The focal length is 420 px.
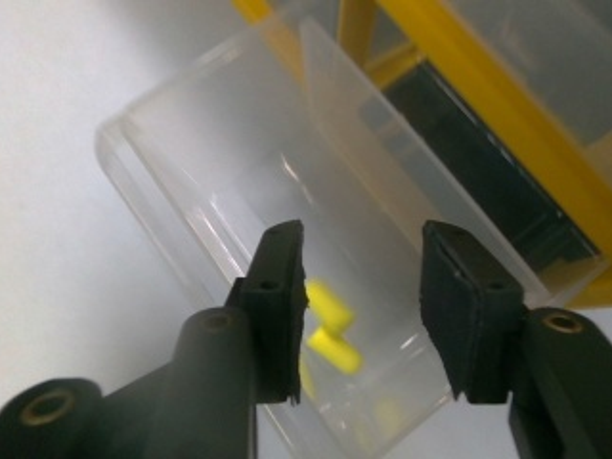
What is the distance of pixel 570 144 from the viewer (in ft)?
0.322

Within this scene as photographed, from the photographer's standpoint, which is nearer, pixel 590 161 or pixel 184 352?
pixel 184 352

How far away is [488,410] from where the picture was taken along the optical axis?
192 millimetres

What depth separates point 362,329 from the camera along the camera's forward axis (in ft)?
0.668

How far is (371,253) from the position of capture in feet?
0.698

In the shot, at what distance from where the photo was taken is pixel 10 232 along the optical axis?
0.224 m

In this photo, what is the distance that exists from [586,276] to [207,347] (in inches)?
3.86

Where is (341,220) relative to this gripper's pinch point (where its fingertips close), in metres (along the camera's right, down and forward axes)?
(0.004, -0.011, 0.105)

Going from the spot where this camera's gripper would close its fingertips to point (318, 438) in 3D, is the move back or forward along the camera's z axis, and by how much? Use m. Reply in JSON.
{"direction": "back", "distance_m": 0.025}

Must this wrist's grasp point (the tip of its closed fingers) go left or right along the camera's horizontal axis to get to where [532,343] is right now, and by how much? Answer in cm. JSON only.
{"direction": "right", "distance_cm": 2.1}

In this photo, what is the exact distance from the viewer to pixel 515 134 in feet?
0.346

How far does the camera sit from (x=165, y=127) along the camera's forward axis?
139 mm

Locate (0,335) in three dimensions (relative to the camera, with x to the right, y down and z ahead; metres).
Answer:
(-0.151, 0.053, 0.212)

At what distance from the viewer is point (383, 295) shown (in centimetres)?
20.8

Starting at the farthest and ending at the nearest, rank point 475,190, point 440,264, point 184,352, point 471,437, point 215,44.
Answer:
1. point 215,44
2. point 475,190
3. point 471,437
4. point 440,264
5. point 184,352

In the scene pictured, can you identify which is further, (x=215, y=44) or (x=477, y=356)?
(x=215, y=44)

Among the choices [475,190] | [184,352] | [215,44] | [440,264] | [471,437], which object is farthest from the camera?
[215,44]

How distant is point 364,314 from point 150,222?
120 mm

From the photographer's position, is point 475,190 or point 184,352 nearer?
point 184,352

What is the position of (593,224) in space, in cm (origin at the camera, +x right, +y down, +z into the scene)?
(7.1, -0.1, 9.9)

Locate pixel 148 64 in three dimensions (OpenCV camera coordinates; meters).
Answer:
(-0.091, -0.096, 0.244)

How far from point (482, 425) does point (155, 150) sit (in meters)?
0.186

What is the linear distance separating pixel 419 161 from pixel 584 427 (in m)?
0.094

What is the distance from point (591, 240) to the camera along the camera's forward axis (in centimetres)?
10.3

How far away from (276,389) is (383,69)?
17.2 centimetres

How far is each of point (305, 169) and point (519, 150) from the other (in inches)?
5.15

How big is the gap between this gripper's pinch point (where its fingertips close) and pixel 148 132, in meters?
0.077
